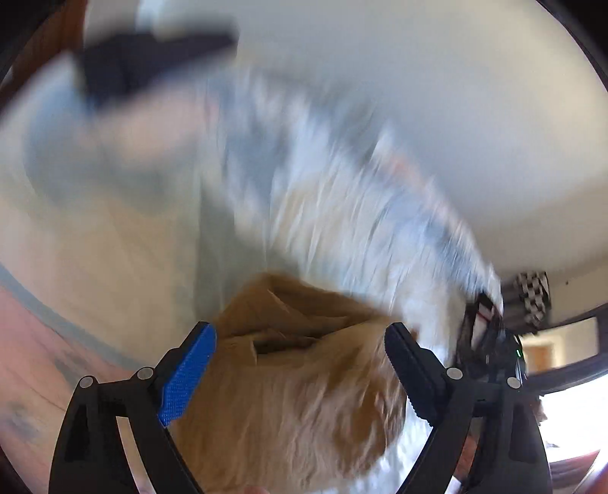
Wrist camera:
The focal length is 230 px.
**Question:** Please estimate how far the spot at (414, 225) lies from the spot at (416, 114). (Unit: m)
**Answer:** ~0.49m

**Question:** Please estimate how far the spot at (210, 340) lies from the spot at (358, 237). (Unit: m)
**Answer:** ~0.31m

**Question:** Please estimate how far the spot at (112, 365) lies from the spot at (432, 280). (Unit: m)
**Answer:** ~0.60m

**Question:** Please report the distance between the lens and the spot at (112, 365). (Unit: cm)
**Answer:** I'd say 14cm.

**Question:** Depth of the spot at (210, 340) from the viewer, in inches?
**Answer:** Its depth is about 4in.

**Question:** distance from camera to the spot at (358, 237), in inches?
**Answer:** Its depth is about 15in.

